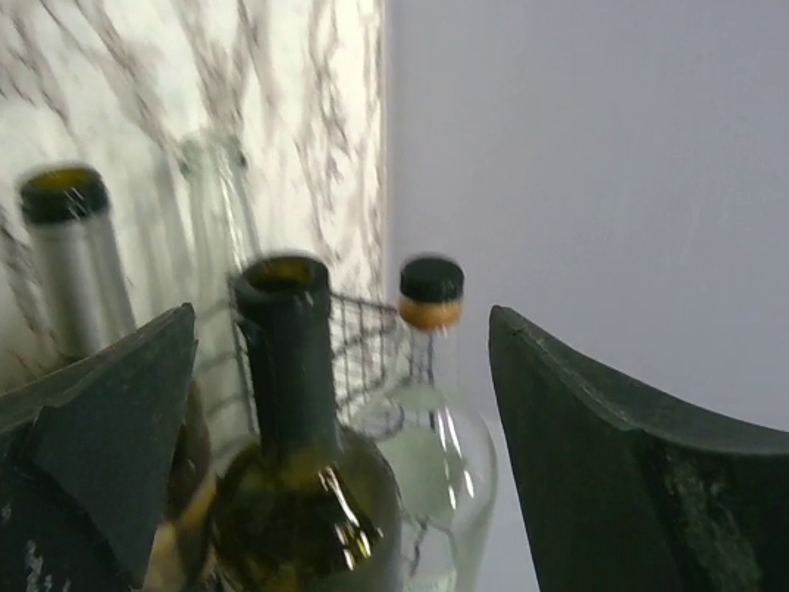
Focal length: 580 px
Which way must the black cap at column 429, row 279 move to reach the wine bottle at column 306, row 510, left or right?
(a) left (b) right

(a)

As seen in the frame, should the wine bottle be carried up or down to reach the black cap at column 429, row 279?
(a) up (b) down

(a)

